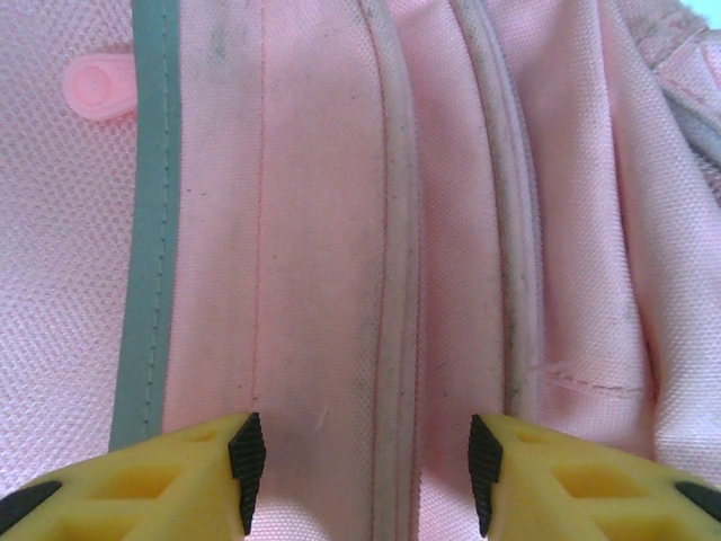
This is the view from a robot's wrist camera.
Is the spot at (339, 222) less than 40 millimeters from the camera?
no

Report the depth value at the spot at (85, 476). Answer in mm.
66

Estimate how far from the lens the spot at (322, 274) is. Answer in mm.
94

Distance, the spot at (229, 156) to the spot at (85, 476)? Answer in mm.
65

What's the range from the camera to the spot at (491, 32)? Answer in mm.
96

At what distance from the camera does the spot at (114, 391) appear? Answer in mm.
104

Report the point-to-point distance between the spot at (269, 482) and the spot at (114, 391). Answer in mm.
44

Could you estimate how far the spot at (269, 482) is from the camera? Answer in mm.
94

